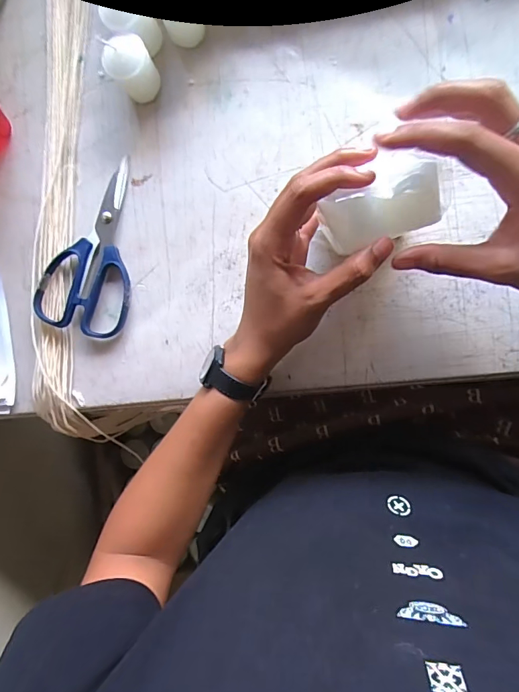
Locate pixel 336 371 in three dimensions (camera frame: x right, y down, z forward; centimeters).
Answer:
(6.7, 2.3, 37.3)

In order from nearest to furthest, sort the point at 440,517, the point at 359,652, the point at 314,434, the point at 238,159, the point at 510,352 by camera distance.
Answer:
the point at 359,652
the point at 440,517
the point at 510,352
the point at 238,159
the point at 314,434

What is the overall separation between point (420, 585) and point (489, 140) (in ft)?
0.778

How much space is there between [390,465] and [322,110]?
0.325 meters

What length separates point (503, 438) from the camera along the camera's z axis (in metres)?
0.440

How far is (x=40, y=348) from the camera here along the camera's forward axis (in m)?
0.403

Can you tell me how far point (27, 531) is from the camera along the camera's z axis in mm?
795

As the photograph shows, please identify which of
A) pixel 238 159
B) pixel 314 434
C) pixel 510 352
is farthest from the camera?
pixel 314 434

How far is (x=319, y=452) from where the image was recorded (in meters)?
0.429

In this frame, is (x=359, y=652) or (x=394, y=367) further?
(x=394, y=367)

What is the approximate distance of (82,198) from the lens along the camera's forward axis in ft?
1.342

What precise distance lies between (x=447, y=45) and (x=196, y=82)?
221 mm

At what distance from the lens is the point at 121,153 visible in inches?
15.99

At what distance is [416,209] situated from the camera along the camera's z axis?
26.6cm

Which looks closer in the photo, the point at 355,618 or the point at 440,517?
the point at 355,618

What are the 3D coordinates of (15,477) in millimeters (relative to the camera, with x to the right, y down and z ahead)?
(-427, 230, 749)

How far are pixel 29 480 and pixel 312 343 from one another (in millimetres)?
661

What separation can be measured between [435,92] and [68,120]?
1.102ft

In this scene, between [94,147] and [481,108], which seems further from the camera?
[94,147]

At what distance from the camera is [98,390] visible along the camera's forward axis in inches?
16.11

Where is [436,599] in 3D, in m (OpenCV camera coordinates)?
(0.091, 0.129, 0.218)

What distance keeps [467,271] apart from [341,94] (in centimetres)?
21.9

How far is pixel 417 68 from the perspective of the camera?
0.367 metres
